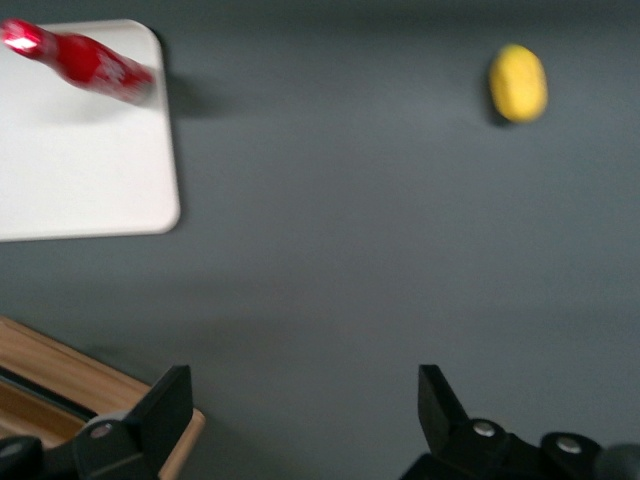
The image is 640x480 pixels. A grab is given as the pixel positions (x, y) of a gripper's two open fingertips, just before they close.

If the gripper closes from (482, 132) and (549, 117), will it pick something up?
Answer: No

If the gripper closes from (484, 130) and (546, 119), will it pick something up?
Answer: No

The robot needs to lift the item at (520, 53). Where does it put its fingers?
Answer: [[481, 95], [544, 85]]

